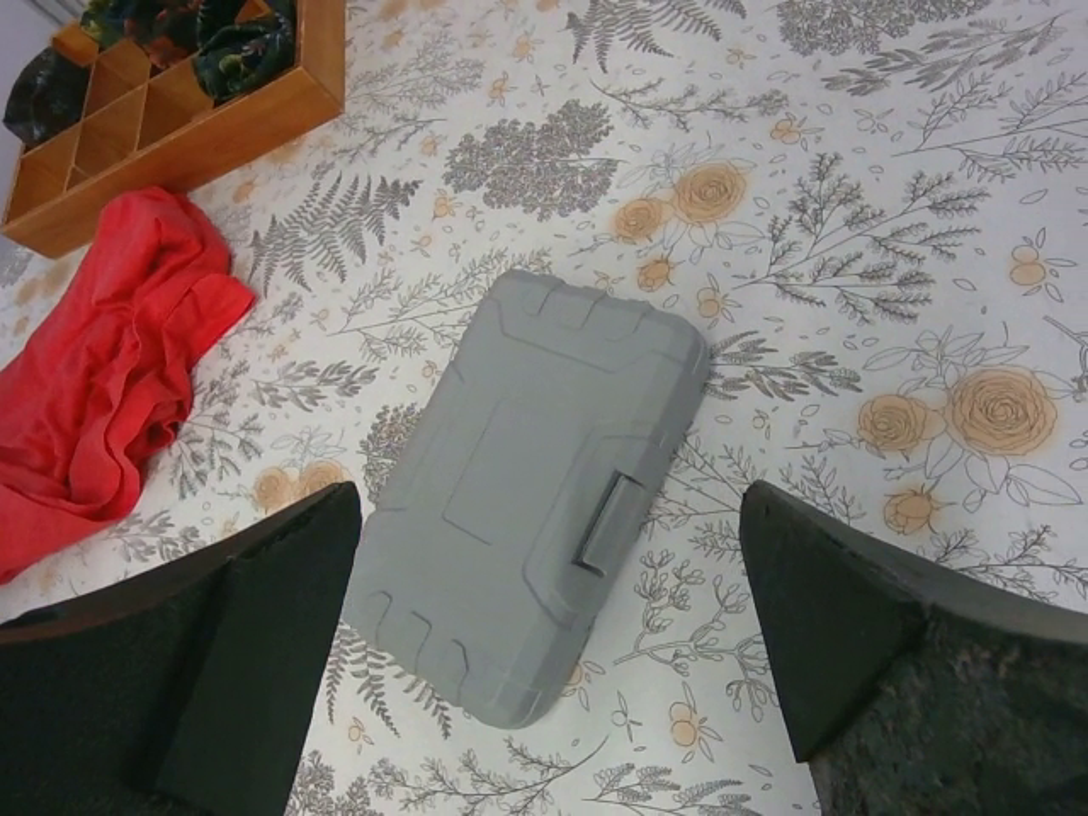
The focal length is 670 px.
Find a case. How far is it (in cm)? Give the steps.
Pixel: (500, 531)
Opposite edges: (428, 681), (614, 299)
Apparent size = √((614 - 428)² + (681 - 299)²) = 425 px
Real size ≈ 18.9 cm
Depth = focal length · real size / apparent size = 670 · 18.9 / 425 = 29.8 cm
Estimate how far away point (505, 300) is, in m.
0.334
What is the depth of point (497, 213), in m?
0.422
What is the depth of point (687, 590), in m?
0.301
